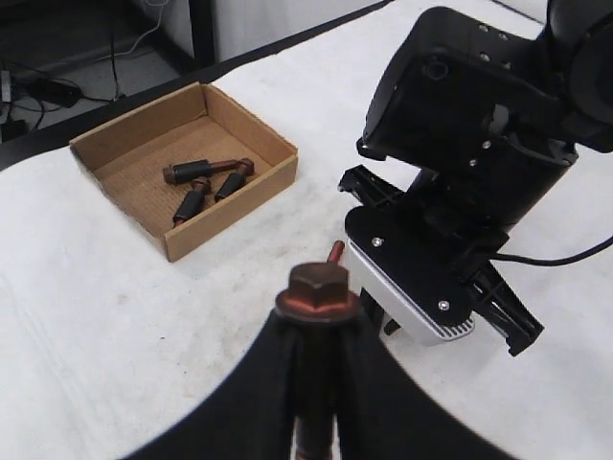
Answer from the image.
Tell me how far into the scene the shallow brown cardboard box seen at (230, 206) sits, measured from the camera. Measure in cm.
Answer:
Roughly 42.3 centimeters
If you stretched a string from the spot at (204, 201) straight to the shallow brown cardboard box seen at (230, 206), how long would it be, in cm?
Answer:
Roughly 4.7 centimeters
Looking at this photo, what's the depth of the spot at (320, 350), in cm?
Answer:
Roughly 10.1 centimeters
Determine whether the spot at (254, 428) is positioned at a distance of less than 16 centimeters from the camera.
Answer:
Yes
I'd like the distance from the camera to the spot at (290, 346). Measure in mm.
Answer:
Roughly 95 millimeters
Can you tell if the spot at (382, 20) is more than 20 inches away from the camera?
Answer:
Yes
